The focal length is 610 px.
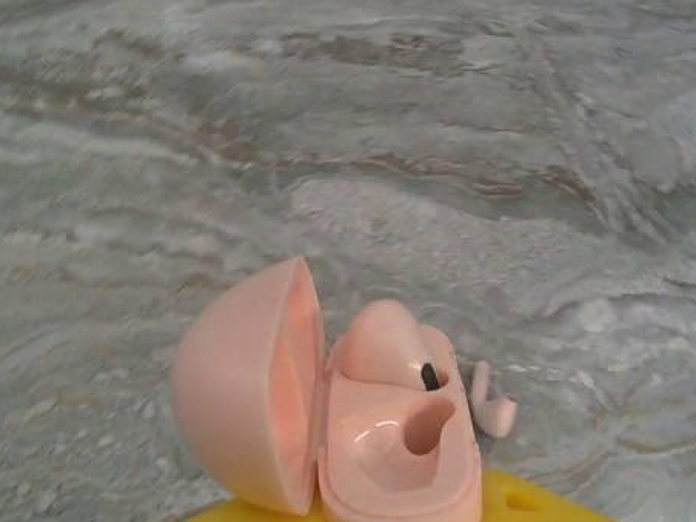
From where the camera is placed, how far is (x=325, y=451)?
0.076 meters

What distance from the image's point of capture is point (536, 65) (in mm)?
396

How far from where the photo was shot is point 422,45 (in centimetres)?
37.9

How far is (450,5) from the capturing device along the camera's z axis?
0.421m

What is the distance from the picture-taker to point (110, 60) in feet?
1.005

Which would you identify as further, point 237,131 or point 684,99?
point 684,99

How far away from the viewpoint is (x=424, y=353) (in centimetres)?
8.9

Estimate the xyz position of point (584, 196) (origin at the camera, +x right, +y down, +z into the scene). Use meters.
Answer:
(0.129, -0.035, 0.321)

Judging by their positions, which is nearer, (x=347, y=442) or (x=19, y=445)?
(x=347, y=442)

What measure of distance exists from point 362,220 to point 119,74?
0.139 m

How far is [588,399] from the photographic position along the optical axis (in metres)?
0.240

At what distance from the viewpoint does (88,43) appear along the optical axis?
0.311 m

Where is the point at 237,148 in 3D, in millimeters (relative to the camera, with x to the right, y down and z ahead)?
(-51, -52, 287)

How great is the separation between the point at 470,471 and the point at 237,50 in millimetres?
307

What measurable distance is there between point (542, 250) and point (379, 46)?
16.5 cm

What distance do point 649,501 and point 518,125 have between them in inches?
8.51
